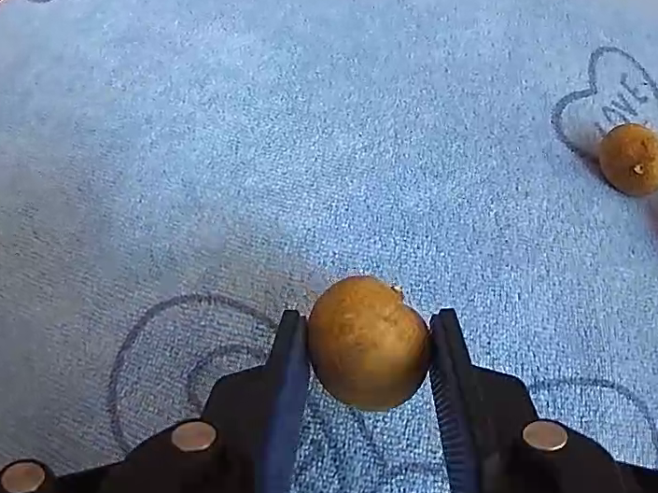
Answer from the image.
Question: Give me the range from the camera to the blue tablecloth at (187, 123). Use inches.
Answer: About 8in.

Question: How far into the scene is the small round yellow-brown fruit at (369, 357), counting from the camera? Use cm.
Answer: About 11cm.

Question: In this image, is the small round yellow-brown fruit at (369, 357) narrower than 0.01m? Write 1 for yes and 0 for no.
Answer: 0

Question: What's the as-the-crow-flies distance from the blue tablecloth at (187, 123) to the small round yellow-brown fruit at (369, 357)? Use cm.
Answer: About 12cm.

